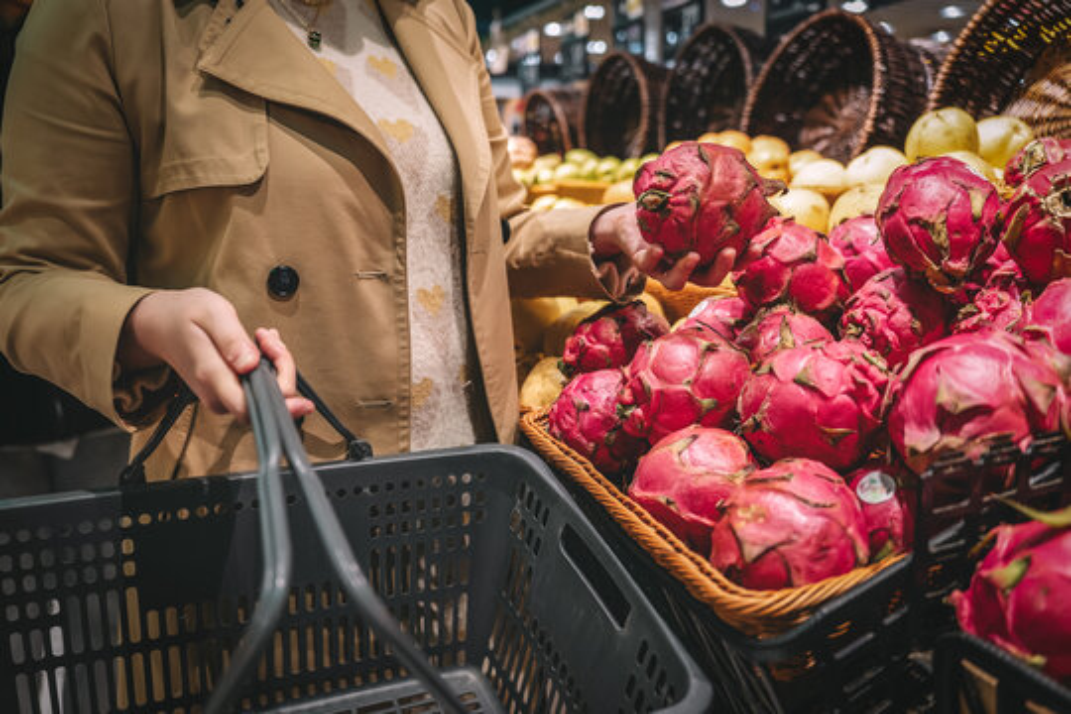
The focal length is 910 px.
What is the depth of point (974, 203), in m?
0.774
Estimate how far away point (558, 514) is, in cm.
73.1
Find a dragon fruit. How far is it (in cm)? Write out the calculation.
Position in the image: (972, 397)
Opposite edges: (889, 421), (1058, 373)
Apparent span = sqrt((1058 - 889)^2 + (421 - 373)^2) = 176 px
Real span: about 11.8 cm
Depth = focal length * real span / apparent span = 910 * 11.8 / 176 = 61.0 cm
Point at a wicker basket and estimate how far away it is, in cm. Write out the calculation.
Position in the image: (689, 560)
Opposite edges: (522, 429), (808, 615)
Apparent span = sqrt((808 - 522)^2 + (615 - 429)^2) = 341 px
Real span: about 23.6 cm
Depth = focal length * real span / apparent span = 910 * 23.6 / 341 = 63.0 cm
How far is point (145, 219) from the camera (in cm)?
87.5
